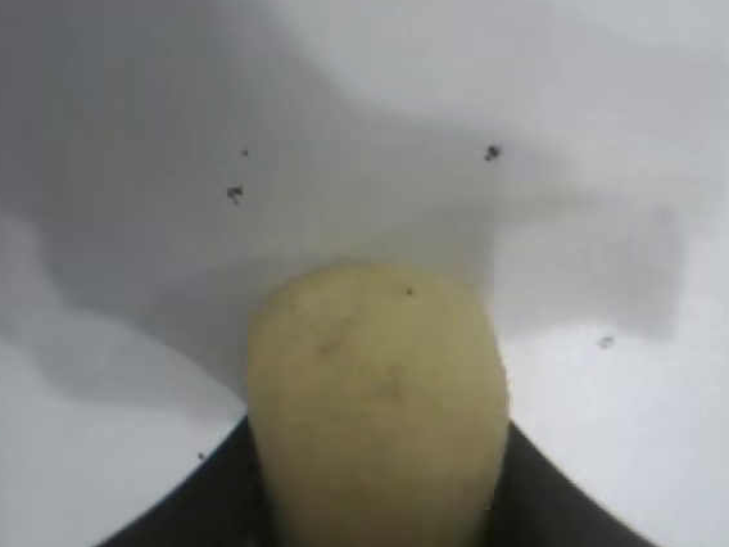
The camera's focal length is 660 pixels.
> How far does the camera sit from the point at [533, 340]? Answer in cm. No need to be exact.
14 centimeters
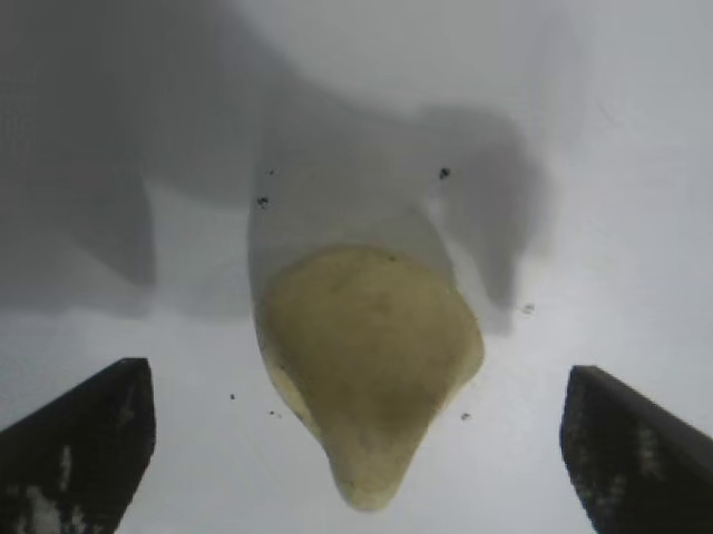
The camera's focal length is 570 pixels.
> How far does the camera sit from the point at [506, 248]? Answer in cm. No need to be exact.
16 centimeters
